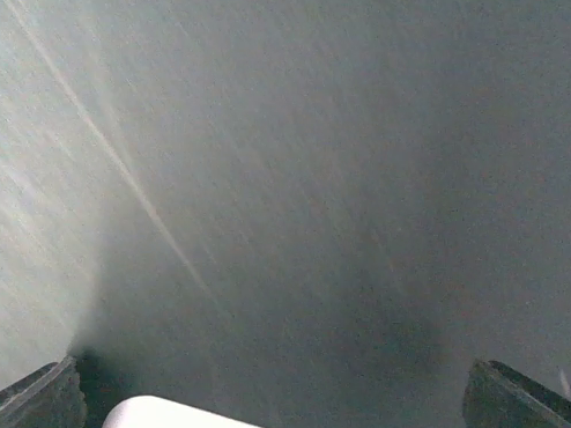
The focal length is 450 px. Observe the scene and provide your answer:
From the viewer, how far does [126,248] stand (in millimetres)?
93

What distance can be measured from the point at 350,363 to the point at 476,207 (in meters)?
0.045

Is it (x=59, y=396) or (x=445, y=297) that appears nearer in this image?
(x=59, y=396)

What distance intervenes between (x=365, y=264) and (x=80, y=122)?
0.067 m

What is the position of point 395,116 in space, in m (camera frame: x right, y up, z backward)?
(0.023, 0.020, -0.097)

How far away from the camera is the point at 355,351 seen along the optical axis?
102mm

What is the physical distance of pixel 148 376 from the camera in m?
0.097

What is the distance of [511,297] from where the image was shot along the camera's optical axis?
10.5 cm

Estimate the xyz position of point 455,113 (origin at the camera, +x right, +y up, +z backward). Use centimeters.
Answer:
(3.6, 2.1, -9.9)

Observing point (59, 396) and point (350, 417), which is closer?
point (59, 396)

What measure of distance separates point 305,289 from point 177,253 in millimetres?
29

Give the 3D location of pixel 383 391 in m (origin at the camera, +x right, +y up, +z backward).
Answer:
(0.023, -0.041, -0.104)

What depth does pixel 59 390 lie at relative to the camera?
0.081 metres

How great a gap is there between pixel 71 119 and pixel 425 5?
7.6cm

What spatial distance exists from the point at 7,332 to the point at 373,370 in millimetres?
81

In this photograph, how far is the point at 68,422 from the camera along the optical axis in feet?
0.278

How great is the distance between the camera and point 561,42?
0.327ft

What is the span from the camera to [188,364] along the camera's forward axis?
97 millimetres

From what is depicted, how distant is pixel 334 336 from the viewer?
0.101 meters

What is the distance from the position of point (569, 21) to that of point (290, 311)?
8.6cm
